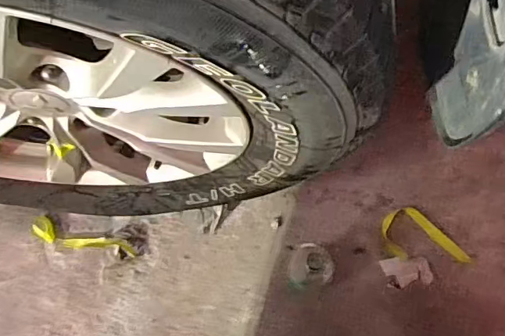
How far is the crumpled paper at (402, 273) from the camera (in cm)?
83.8
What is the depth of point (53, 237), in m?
0.833
